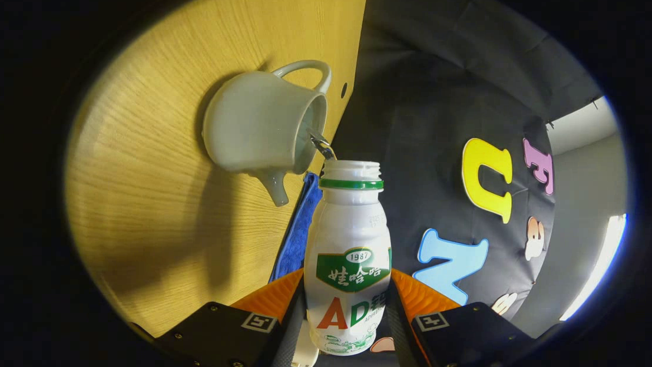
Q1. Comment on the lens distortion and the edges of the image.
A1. Strong fisheye distortion with dark, rounded edges

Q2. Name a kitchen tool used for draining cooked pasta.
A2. A colander

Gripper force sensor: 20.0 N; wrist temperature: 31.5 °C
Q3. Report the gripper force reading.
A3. The gripper force reading is 20.0 N.

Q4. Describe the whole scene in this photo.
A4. A gripper with black and orange fingers holds an open white plastic bottle with a green ring at its neck. Next to it, a pale grey-green pot with a handle and spout is on a wooden surface, with some blue cloth nearby. Colourful letters and small cartoon-like shapes are on a black backdrop.

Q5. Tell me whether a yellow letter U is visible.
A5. Yes, it is.

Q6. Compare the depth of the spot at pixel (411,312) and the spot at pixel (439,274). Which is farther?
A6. the spot at pixel (439,274)

